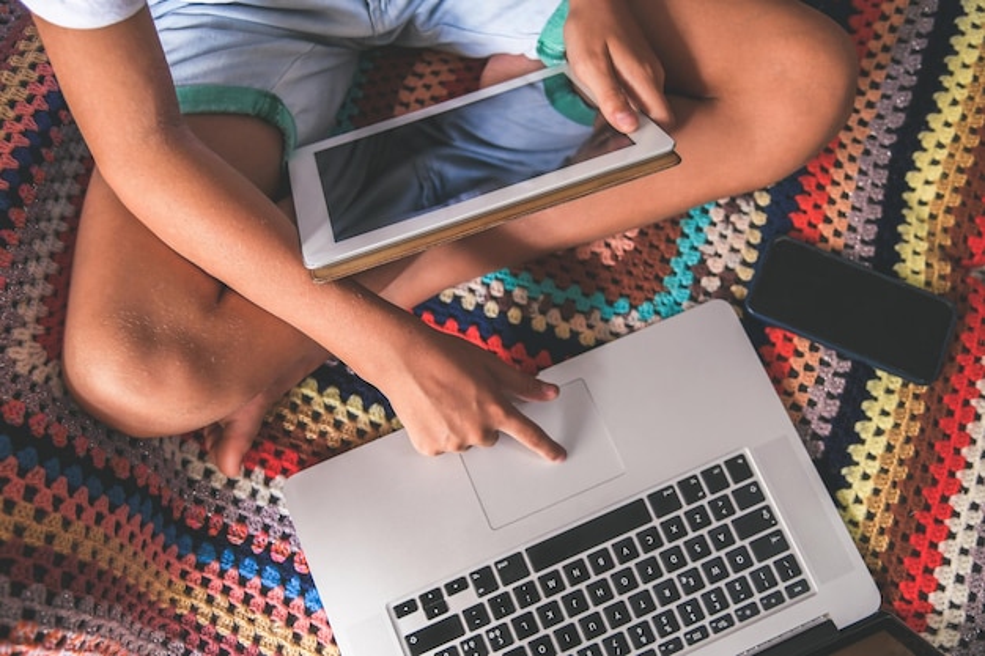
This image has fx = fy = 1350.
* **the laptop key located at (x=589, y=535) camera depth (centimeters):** 93
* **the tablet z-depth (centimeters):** 90
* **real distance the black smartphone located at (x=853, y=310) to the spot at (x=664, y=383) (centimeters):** 16
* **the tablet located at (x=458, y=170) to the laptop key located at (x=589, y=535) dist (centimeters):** 27
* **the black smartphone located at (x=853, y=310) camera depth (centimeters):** 100
